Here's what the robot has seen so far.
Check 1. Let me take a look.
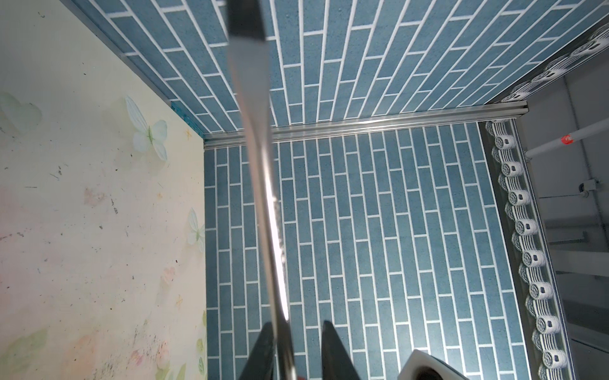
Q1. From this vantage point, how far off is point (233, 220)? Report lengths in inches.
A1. 25.7

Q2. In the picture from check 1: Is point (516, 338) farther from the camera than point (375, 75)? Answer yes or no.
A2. yes

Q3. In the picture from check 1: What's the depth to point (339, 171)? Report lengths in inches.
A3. 25.6

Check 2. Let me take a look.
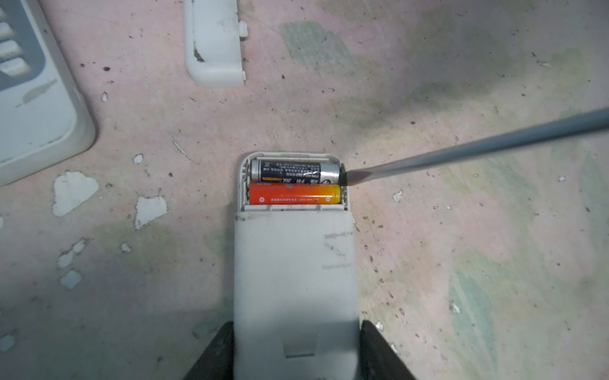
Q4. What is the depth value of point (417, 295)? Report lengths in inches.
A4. 4.1

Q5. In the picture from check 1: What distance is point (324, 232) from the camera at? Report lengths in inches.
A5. 24.7

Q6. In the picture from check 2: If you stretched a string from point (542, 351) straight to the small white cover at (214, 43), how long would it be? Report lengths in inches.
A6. 8.6

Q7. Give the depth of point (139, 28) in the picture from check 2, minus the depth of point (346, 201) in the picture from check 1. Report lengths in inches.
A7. -20.7

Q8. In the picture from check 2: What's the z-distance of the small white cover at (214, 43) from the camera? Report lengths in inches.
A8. 4.0

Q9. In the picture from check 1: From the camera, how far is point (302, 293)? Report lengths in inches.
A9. 24.0

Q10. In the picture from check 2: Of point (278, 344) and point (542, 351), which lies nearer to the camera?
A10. point (278, 344)

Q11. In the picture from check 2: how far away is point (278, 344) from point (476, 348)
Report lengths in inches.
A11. 3.9

